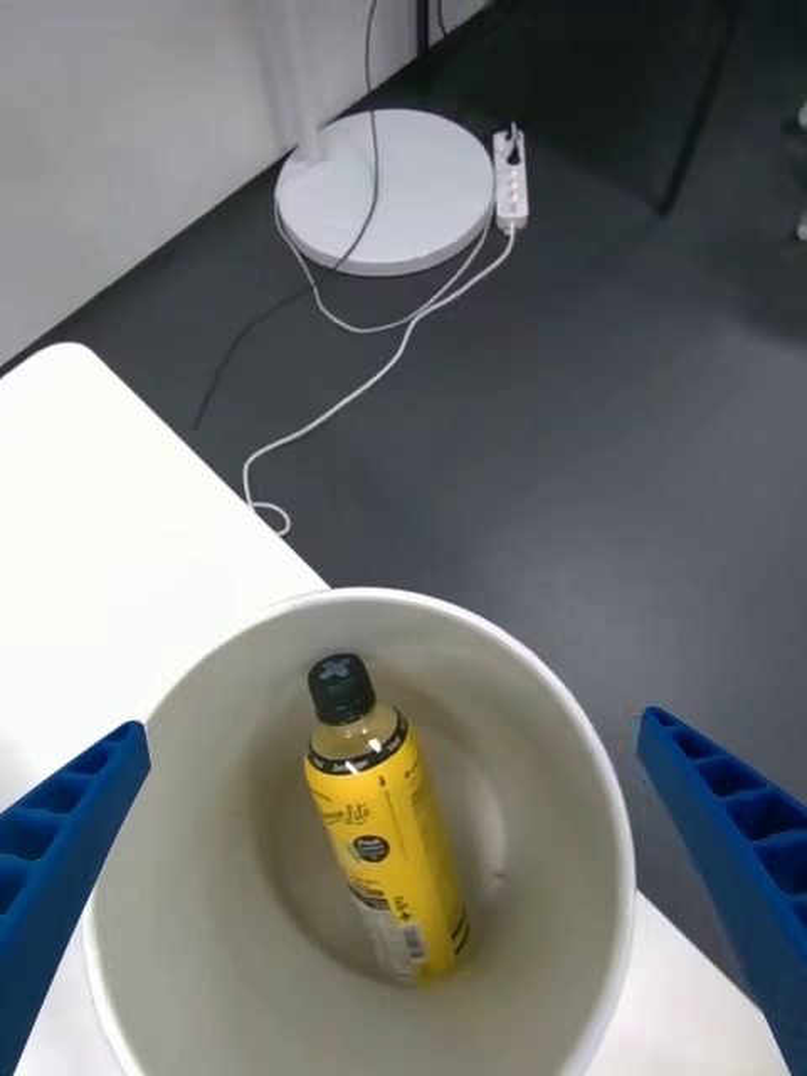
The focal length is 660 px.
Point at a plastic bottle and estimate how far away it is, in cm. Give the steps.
Location: (384, 824)
Edges: (328, 836), (436, 800)
Size in the image = sqrt((436 - 328)^2 + (836 - 800)^2) = 114 px
Physical size ≈ 6.0 cm
Depth = focal length * physical size / size in the image = 660 * 6.0 / 114 = 34.7 cm
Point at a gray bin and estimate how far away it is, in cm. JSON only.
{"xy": [219, 807], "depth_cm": 35.8}
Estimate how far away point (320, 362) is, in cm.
153.2
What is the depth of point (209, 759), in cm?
33.5
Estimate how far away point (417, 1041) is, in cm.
30.6
